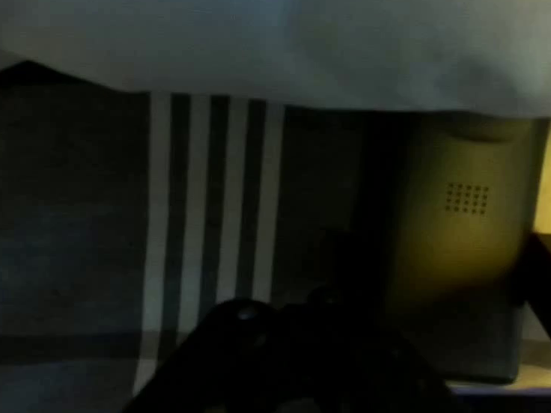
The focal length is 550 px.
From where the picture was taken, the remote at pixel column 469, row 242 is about 0.14 m away.
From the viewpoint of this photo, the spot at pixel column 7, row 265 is 0.17 m away.
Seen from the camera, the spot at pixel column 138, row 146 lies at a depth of 0.16 m.
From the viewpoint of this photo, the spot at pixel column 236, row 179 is 0.16 m away.
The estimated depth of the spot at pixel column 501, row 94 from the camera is 0.11 m.
